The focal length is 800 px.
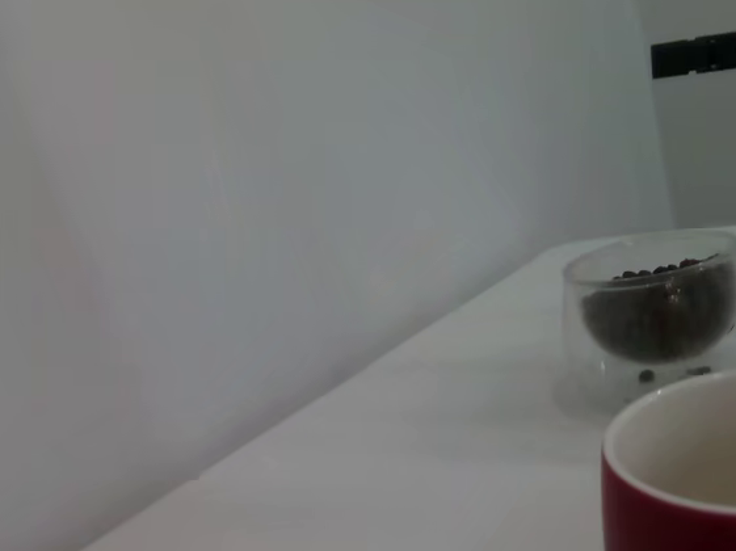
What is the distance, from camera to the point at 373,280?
0.638 m

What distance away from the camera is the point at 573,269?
43.9 centimetres

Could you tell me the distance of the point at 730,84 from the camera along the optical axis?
967 mm

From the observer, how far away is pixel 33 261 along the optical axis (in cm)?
43.4

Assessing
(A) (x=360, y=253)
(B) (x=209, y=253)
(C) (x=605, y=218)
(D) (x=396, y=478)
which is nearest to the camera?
(D) (x=396, y=478)

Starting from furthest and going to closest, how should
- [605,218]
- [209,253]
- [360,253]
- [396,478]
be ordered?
[605,218], [360,253], [209,253], [396,478]

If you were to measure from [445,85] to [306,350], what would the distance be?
281mm

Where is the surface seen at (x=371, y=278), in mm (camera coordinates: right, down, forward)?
(3, 3, 637)

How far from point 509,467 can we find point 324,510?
3.87 inches

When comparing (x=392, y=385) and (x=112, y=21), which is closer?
(x=112, y=21)

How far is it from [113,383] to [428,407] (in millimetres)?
193

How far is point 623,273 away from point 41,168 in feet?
1.065

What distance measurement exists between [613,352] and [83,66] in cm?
33.1

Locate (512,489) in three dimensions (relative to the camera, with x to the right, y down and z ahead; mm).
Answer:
(70, 105, 389)

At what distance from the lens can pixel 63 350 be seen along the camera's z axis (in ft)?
1.464

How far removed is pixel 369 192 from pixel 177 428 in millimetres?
245

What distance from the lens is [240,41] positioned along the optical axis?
0.543 m

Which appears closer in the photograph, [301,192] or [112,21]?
[112,21]

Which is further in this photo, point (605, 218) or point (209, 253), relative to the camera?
point (605, 218)

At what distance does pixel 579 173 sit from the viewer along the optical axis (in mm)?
889

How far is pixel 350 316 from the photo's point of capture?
61.8 centimetres

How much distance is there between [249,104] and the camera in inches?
21.58

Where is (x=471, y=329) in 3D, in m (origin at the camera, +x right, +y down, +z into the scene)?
(0.082, 0.043, 0.635)
